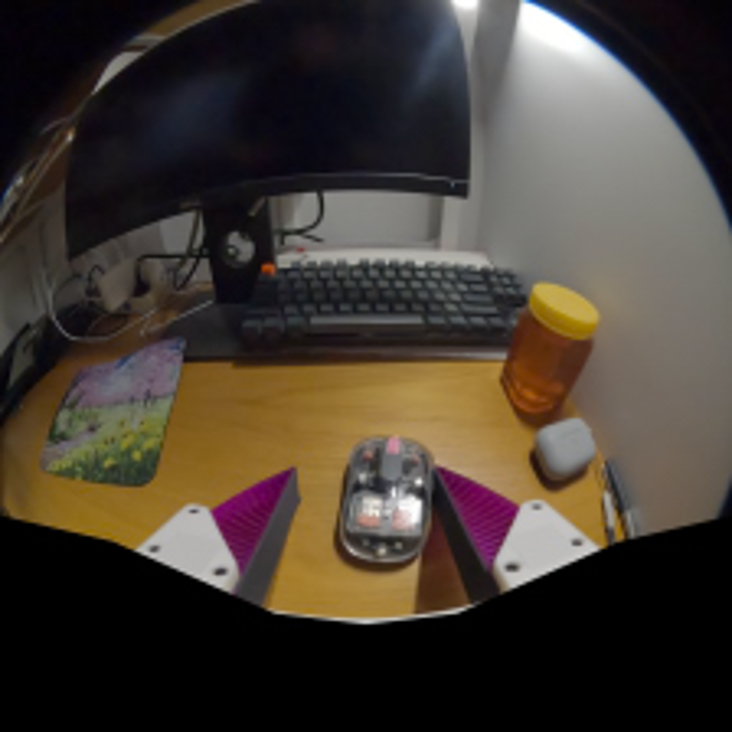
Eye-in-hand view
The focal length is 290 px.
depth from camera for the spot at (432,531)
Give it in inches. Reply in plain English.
Roughly 6.9 inches from the viewpoint.
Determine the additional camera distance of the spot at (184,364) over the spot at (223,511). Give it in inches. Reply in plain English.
By about 8.2 inches.
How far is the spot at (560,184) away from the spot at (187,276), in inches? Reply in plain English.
21.2 inches
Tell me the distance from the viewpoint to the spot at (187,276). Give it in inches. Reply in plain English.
The depth is 14.7 inches.
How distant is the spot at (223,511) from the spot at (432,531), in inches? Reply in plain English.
Approximately 5.6 inches.
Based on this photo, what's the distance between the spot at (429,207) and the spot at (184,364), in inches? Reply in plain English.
roughly 19.3 inches
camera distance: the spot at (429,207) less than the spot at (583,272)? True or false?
False
